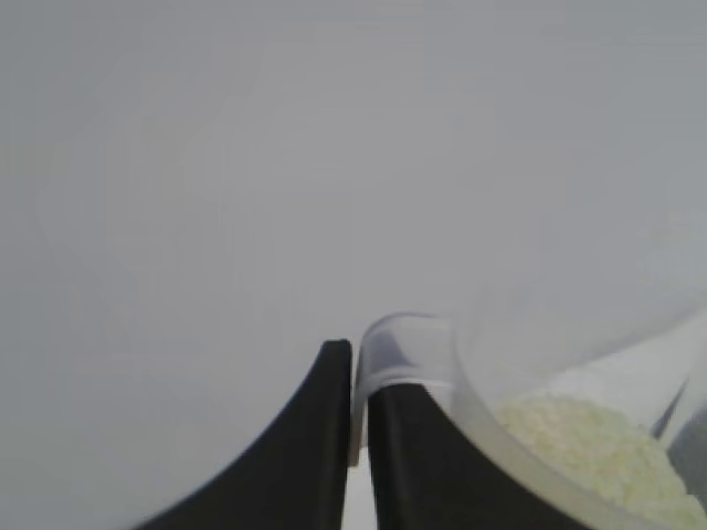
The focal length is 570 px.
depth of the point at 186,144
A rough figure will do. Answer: about 13 in
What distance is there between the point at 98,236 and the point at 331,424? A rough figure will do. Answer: about 10 in
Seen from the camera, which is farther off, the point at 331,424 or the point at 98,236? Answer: the point at 98,236
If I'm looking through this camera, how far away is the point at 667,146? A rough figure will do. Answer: about 16 in
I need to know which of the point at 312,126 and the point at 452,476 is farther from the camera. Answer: the point at 312,126
